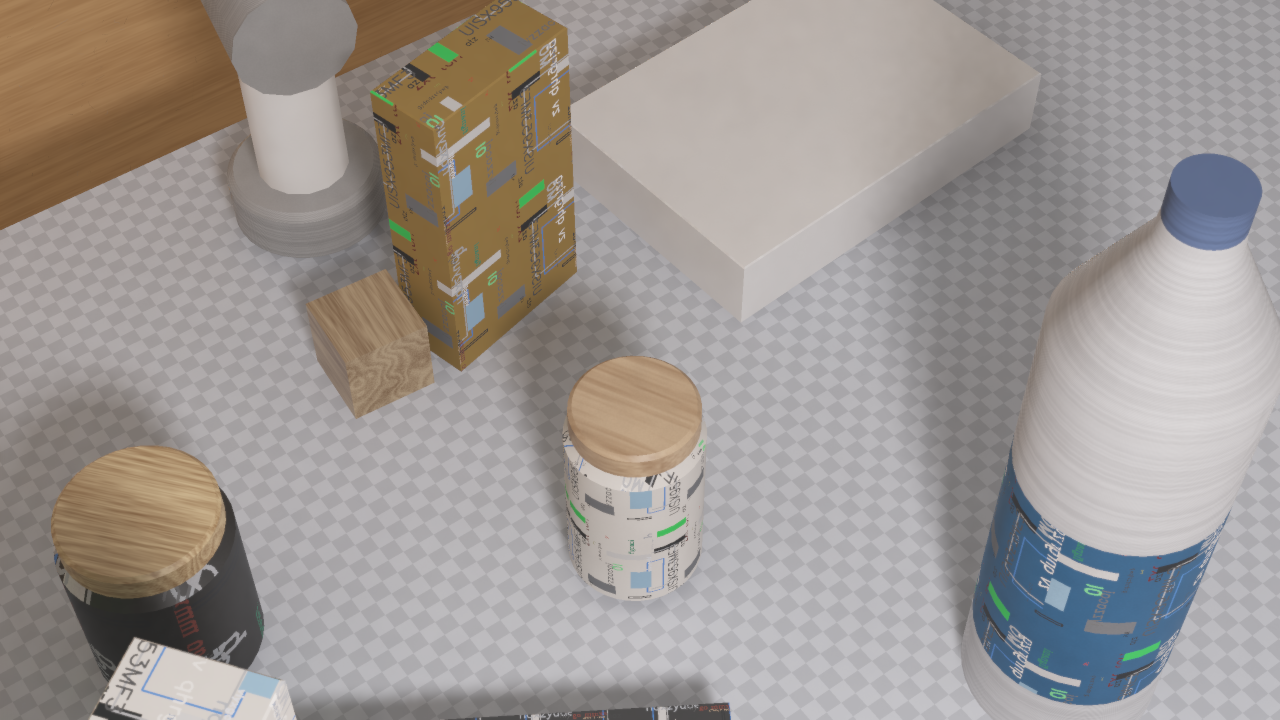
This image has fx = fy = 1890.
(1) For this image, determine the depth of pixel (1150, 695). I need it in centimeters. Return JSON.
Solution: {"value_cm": 83.6}
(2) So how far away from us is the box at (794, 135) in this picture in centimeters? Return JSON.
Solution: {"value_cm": 102.8}
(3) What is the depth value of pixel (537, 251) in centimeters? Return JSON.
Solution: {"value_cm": 97.6}
